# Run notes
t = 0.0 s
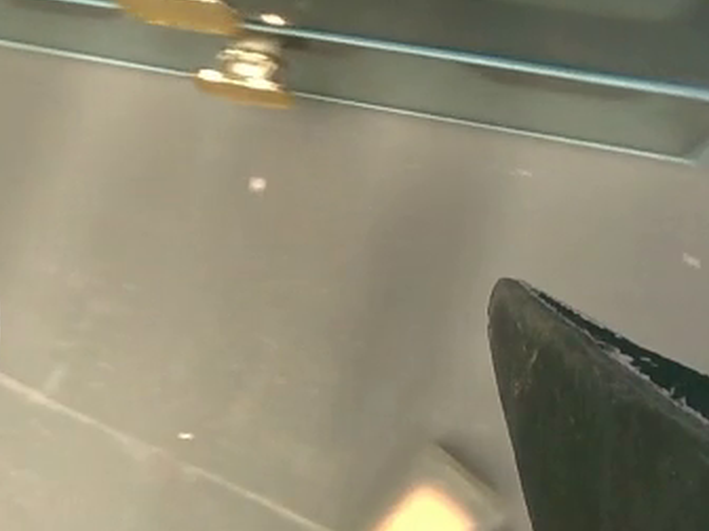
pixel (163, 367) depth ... 13.5 inches
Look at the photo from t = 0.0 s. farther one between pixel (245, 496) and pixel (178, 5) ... pixel (245, 496)
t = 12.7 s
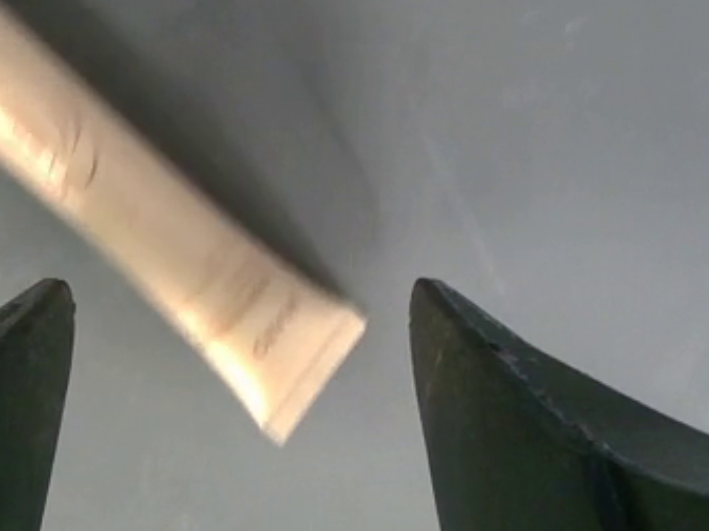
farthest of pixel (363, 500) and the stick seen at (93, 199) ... pixel (363, 500)
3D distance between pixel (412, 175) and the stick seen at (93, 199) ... 2.4 inches
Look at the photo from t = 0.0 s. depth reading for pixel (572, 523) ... 4.7 inches
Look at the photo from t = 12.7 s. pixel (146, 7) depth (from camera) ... 5.5 inches
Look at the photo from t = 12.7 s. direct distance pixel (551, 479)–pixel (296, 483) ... 4.9 inches
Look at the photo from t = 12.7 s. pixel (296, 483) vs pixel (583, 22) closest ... pixel (583, 22)
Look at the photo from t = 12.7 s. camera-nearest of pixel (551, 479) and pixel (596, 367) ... pixel (551, 479)
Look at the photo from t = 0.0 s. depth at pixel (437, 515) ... 11.7 inches
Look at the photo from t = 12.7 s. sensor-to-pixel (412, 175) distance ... 6.4 inches
